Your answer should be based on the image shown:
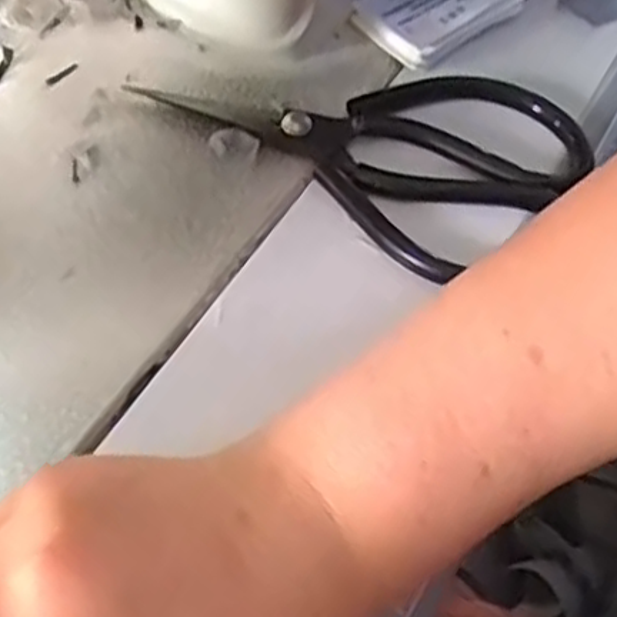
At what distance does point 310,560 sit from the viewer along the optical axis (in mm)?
220

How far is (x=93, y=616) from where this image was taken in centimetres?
19.3

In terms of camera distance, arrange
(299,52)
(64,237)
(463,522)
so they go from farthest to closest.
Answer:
(299,52) > (64,237) > (463,522)

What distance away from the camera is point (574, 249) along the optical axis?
0.820 feet

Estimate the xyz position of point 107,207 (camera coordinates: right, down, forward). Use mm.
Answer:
(-76, -38, 335)

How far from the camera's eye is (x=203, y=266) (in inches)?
12.85

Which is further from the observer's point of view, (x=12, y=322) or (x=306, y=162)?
(x=306, y=162)

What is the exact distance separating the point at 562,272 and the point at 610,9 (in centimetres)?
22.8

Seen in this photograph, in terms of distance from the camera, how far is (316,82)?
0.376 meters

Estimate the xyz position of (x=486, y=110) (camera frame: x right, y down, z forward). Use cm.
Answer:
(7.7, -8.6, 37.3)

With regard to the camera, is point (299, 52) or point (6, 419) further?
point (299, 52)

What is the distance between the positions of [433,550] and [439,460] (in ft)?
0.078

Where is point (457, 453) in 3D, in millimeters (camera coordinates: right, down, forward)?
(40, 38, 233)

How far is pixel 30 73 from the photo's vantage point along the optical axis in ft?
1.183

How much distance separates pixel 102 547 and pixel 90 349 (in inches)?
4.38

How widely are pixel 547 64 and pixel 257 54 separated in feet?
0.427

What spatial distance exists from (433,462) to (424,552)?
0.023 metres

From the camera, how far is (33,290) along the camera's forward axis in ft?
1.027

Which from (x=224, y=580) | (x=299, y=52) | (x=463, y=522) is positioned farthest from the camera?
(x=299, y=52)

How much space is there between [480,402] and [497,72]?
7.61 inches

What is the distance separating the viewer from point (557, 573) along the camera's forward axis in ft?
1.905

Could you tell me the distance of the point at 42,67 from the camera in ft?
1.190

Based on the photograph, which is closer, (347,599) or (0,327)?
(347,599)
